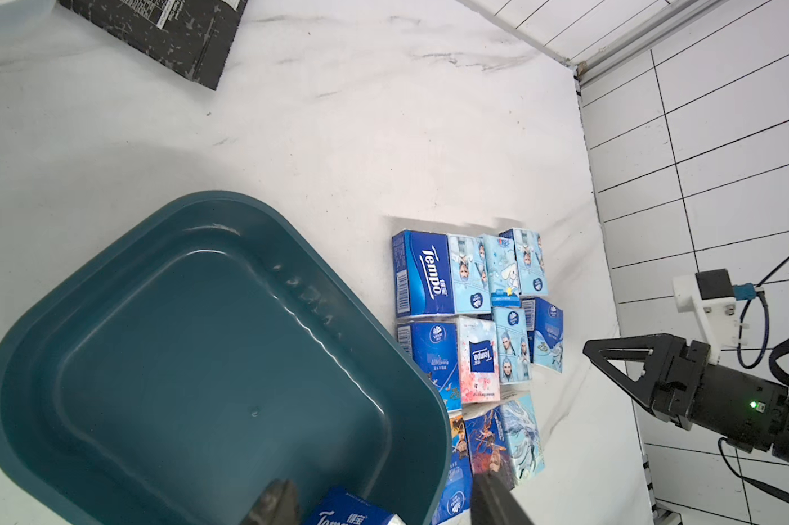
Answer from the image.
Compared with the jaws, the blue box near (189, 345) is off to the left.
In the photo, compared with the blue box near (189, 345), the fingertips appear lower.
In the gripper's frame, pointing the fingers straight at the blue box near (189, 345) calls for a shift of 11.9 cm to the left and 6.1 cm down.
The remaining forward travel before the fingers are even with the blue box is 13.8 cm.
